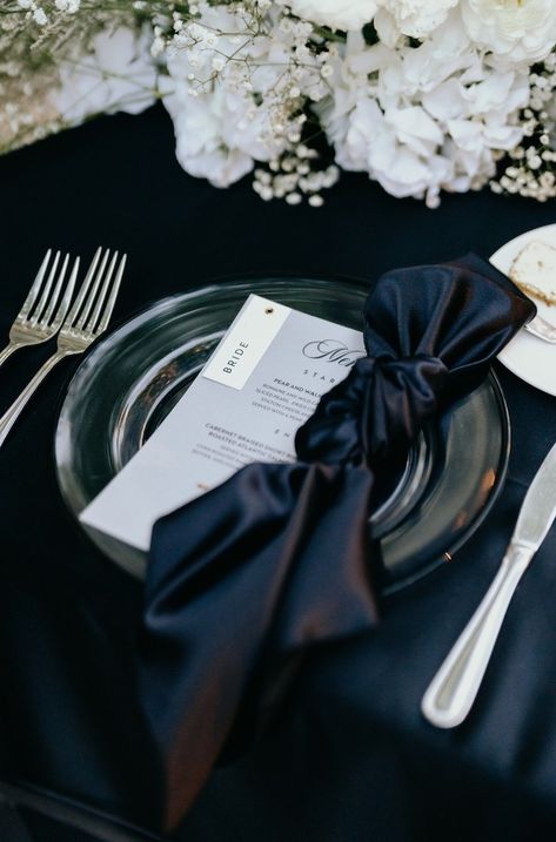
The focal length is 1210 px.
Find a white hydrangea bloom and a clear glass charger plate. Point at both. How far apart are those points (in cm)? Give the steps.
White hydrangea bloom: at (426, 115), depth ≈ 101.9 cm
Clear glass charger plate: at (179, 355), depth ≈ 91.7 cm
Offset across the image ≈ 28.8 cm
Depth offset = 101.9 − 91.7 = 10.2 cm
Total distance = √(offset across the image² + depth offset²) = √(28.8² + 10.2²) = 30.6 cm
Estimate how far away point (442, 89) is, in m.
1.005
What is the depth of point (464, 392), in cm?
86.4
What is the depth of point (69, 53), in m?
1.158
